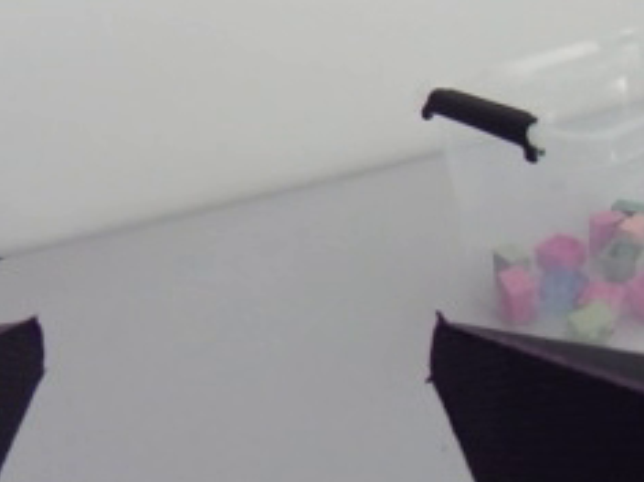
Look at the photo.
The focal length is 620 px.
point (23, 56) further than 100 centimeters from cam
no
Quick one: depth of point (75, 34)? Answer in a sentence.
I'd say 65.4 centimeters.
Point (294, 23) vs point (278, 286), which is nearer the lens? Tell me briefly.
Point (278, 286), I think.
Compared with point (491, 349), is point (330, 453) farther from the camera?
yes
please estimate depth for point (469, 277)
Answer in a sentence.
It's roughly 53.2 centimeters from the lens.
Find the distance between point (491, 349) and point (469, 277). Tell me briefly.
Approximately 45.5 centimeters.
